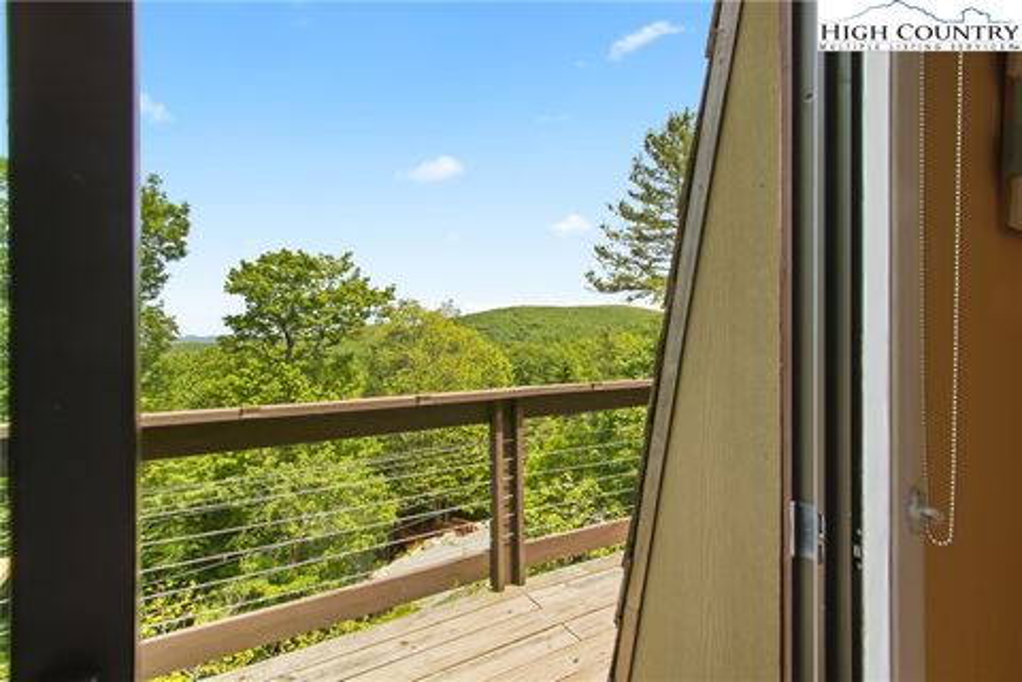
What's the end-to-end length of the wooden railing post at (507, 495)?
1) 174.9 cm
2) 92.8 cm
2
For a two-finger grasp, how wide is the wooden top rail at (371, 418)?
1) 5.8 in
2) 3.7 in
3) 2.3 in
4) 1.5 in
1
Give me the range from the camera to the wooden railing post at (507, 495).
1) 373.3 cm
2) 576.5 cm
1
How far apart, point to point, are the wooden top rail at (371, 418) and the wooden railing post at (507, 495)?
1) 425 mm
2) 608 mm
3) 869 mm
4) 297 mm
3
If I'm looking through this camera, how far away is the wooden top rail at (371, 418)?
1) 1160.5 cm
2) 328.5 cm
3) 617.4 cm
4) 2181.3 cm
2
